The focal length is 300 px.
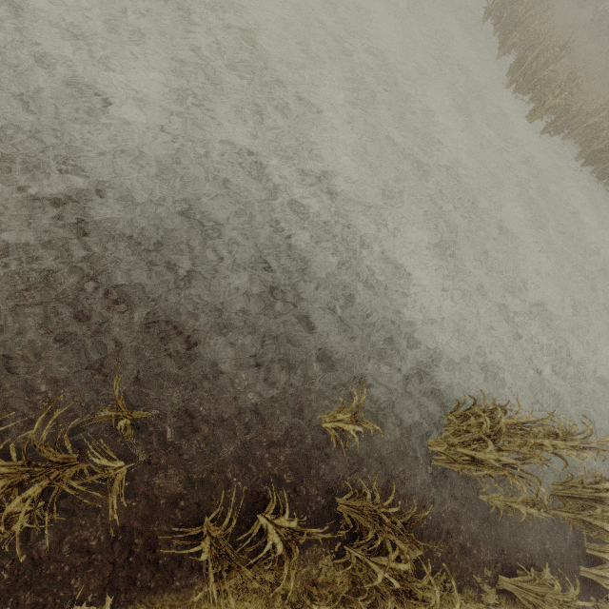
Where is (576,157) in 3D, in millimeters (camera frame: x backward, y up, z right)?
(-13922, 6722, 12421)

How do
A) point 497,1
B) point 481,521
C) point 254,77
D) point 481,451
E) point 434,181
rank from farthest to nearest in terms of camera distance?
point 497,1
point 434,181
point 254,77
point 481,521
point 481,451

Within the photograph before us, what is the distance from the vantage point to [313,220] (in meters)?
6.85

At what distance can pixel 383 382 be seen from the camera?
589 cm

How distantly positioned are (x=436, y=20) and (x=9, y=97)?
57.9ft

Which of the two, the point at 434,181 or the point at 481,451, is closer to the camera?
the point at 481,451

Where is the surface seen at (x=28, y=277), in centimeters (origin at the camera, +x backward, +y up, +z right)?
(-436, 39, -396)

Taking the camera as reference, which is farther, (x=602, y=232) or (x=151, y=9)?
(x=602, y=232)

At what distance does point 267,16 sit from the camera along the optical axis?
9.43 m

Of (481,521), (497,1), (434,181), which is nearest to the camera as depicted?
(481,521)

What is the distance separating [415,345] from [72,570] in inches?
246

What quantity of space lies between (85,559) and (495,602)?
620cm

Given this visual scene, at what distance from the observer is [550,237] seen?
35.1 feet

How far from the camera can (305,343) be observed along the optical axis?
5.57 m

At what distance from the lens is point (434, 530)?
5113mm

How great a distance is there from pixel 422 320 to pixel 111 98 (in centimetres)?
798

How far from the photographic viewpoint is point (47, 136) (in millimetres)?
5289

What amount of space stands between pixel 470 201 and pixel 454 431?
24.3ft

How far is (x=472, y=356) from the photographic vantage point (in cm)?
709

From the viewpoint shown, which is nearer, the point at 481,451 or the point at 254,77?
the point at 481,451

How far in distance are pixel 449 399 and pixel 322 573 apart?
390cm

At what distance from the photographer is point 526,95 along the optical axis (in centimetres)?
1492

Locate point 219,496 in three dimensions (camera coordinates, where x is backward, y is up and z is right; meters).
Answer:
(-4.18, -2.63, -1.17)
